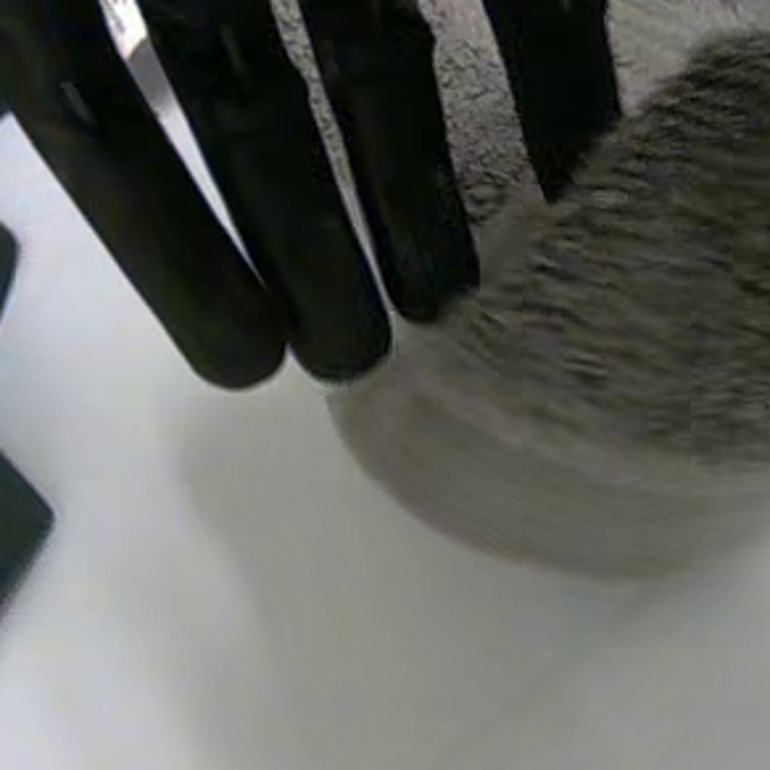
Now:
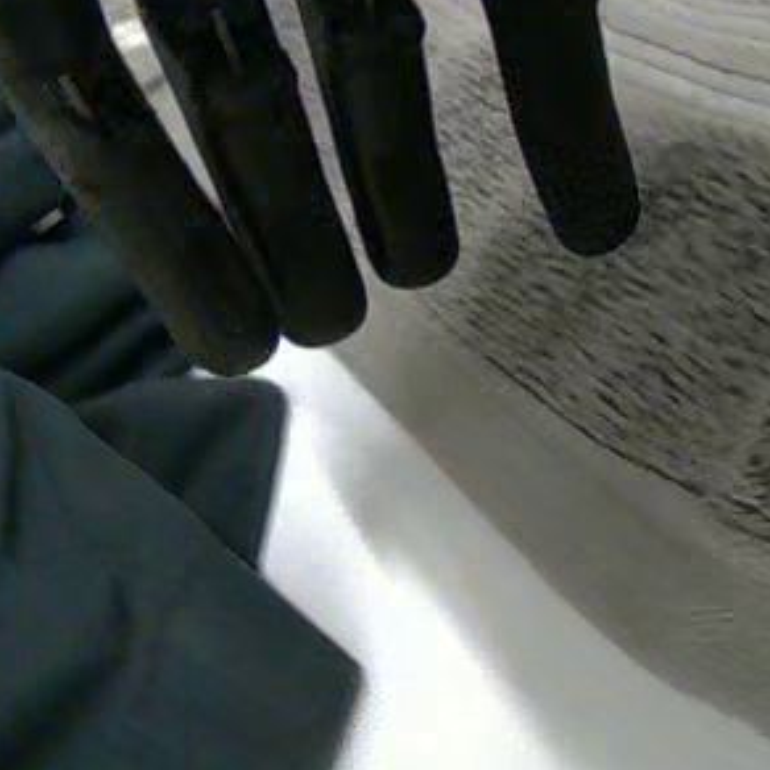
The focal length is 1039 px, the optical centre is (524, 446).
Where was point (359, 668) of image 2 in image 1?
[50, 511]
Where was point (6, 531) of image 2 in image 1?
out of view
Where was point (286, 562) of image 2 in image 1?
out of view
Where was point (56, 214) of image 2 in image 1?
out of view
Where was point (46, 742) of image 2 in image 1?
out of view
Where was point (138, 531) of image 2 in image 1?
out of view
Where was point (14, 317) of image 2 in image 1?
out of view
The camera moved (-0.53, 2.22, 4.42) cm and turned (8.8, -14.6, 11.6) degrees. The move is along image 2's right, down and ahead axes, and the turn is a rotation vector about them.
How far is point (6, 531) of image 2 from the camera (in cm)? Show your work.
Match in image 1: out of view, so can't triangulate
Depth by eye ≈ 18.7 cm
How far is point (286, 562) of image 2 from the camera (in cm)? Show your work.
Match in image 1: out of view, so can't triangulate
Depth by eye ≈ 19.2 cm
